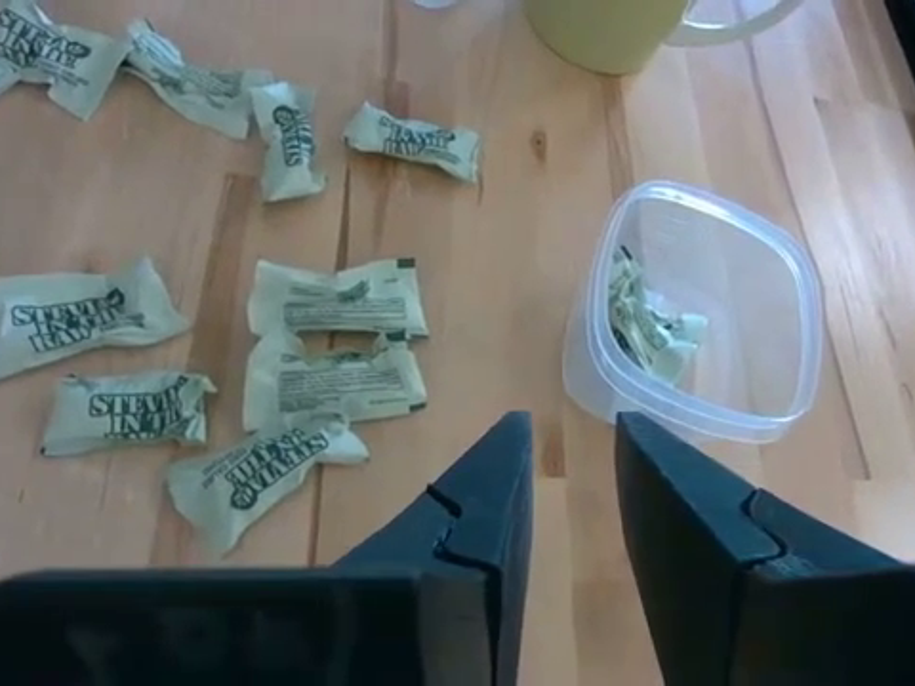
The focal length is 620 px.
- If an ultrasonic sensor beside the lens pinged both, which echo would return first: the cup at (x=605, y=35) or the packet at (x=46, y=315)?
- The packet.
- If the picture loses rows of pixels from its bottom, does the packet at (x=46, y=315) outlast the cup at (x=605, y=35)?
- No.
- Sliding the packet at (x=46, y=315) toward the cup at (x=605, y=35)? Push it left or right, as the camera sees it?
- Right.
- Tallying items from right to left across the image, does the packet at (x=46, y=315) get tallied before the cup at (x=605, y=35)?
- No.
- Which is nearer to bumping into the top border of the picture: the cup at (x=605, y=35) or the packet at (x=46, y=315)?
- The cup.
